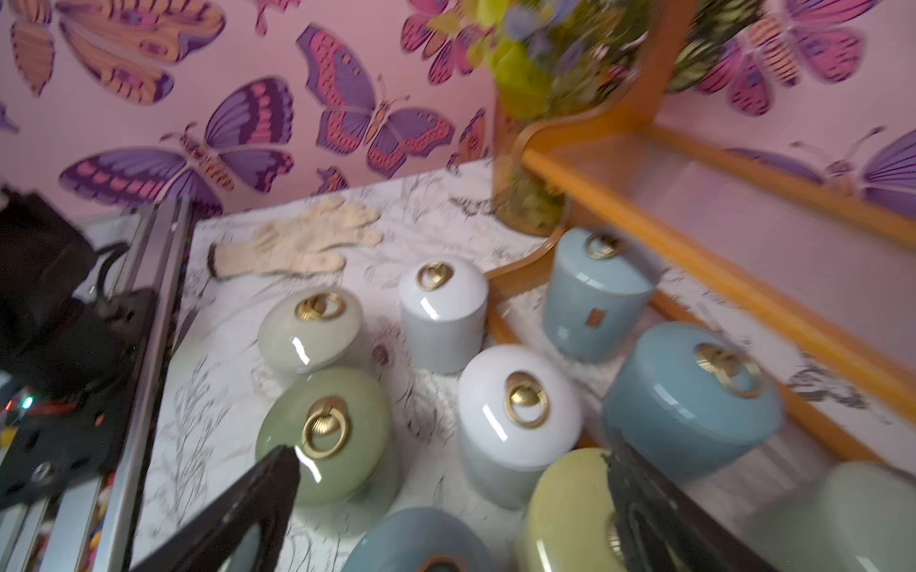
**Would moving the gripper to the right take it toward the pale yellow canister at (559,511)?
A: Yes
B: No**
A: Yes

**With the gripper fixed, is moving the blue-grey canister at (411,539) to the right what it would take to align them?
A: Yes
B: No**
A: Yes

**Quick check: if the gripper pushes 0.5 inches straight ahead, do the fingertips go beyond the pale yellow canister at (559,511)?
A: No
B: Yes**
A: No

